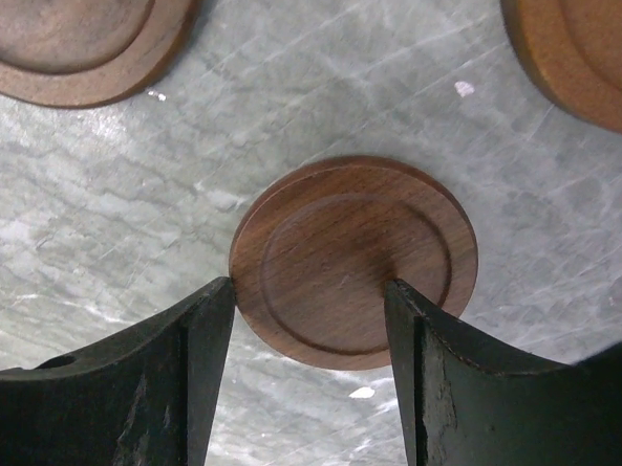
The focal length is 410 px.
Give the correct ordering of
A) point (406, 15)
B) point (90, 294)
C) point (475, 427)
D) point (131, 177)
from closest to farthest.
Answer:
point (475, 427) → point (406, 15) → point (131, 177) → point (90, 294)

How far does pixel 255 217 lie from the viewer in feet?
0.451

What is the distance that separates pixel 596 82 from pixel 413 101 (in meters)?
0.050

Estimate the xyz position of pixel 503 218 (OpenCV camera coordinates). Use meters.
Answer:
(0.068, -0.005, 0.144)

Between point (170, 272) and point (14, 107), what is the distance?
0.072m

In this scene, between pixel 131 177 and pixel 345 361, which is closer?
pixel 131 177

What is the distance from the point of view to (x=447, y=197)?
0.134m

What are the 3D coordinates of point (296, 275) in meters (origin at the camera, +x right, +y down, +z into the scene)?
(-0.005, 0.015, 0.148)

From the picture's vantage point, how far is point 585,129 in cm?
12.9

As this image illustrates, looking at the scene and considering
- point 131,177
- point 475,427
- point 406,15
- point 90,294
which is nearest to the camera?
point 475,427

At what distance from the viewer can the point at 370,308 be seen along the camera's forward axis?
0.155 metres

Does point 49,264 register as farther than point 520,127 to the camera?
Yes

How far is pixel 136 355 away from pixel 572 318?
0.164 metres

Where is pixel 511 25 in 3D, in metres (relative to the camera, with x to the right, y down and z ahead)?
(0.056, -0.058, 0.112)

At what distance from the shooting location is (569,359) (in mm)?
174

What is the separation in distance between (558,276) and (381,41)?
11.0cm

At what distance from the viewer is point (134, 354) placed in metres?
0.078

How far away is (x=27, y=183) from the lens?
5.58 inches

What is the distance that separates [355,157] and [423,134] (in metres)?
0.023

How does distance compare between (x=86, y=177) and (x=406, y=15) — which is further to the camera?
(x=86, y=177)

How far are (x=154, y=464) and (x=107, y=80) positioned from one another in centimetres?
10.1

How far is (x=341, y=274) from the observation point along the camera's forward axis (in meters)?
0.148

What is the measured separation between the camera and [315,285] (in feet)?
0.493
